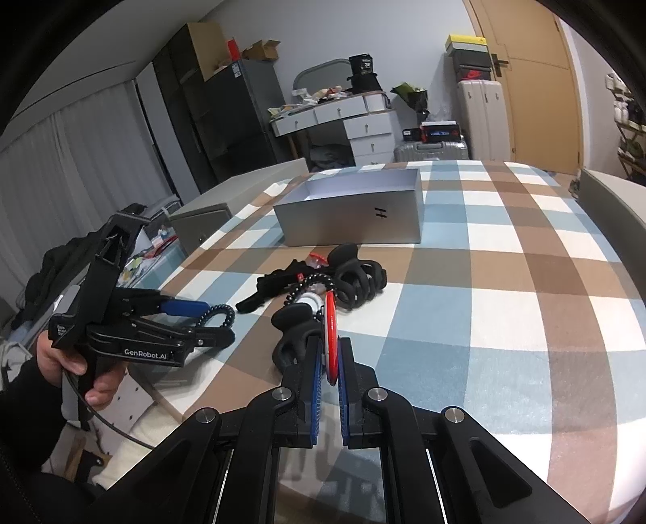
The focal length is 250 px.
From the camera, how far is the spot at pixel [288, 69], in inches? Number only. 67
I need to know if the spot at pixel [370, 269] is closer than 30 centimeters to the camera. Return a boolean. True
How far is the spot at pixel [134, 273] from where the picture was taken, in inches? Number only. 31
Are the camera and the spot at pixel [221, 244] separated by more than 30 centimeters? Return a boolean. True
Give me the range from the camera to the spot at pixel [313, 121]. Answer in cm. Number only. 161
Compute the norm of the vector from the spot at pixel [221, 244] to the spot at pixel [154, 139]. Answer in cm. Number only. 327
